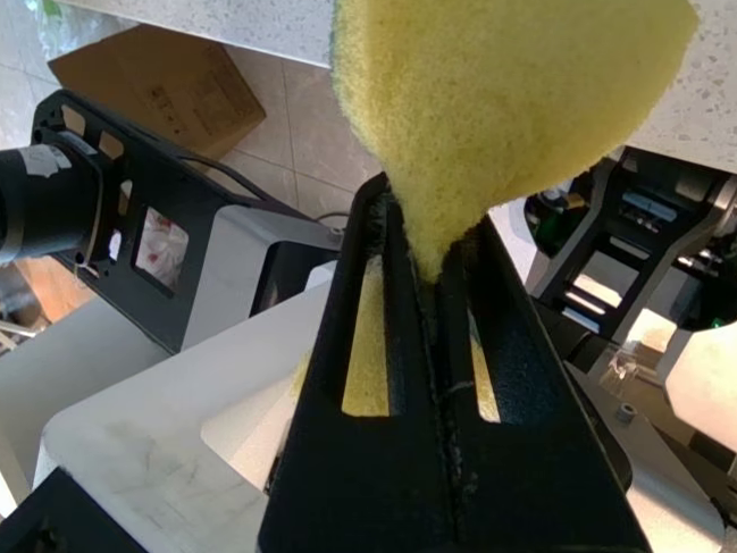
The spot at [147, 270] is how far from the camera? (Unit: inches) Approximately 23 in
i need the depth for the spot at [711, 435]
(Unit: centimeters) Approximately 110 cm
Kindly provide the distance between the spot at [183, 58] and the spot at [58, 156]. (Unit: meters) Approximately 1.10 m
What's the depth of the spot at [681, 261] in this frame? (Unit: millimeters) Approximately 1095 mm
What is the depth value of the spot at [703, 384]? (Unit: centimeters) Approximately 107 cm
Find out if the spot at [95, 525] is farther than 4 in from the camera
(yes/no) Yes
